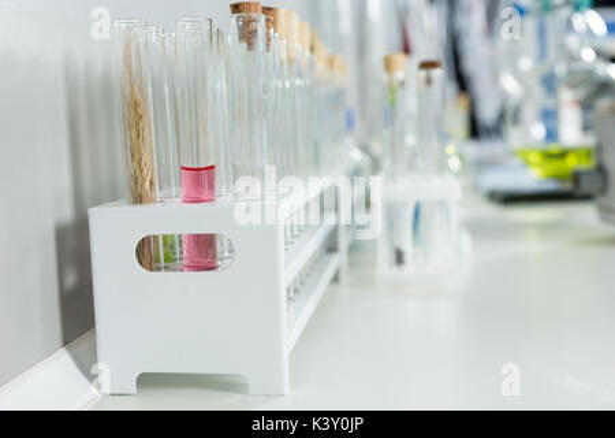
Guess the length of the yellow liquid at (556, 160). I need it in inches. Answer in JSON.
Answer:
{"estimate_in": 3.9}
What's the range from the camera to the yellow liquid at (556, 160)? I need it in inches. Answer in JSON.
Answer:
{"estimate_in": 56.2}
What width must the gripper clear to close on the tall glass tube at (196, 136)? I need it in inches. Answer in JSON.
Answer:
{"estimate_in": 0.7}
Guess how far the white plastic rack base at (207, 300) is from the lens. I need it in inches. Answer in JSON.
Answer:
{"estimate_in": 23.4}
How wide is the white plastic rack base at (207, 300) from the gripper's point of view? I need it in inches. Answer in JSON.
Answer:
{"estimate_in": 3.6}
